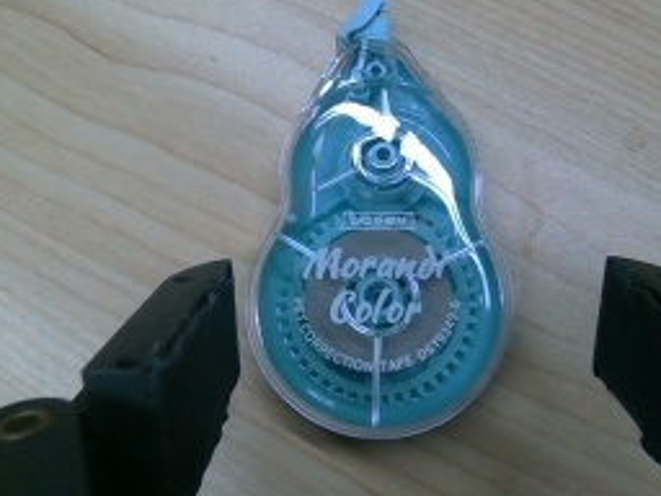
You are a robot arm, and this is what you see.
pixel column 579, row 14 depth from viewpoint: 132 mm.
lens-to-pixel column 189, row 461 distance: 74 mm.
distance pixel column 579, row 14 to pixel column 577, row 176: 42 mm.
